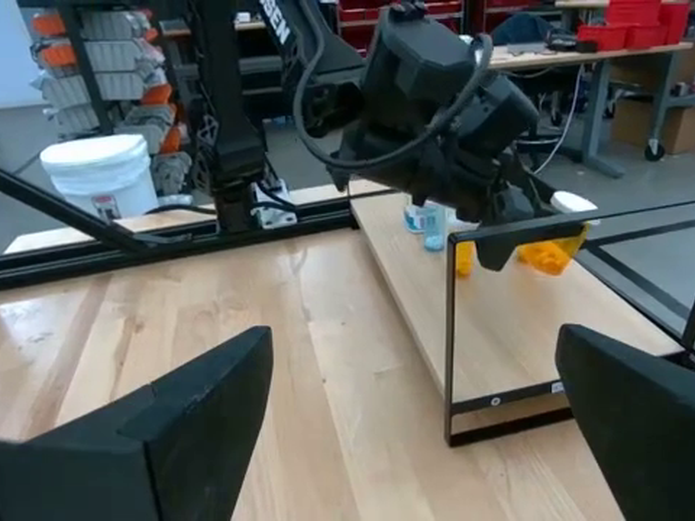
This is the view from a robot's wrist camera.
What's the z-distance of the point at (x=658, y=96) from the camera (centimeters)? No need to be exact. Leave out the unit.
296
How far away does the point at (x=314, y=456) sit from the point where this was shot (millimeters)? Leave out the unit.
359
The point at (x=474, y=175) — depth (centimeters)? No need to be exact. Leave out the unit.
38
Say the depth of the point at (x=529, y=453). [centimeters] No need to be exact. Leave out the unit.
34
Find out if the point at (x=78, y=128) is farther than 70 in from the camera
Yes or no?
yes
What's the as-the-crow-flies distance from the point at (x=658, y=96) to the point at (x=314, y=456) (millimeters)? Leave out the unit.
3542
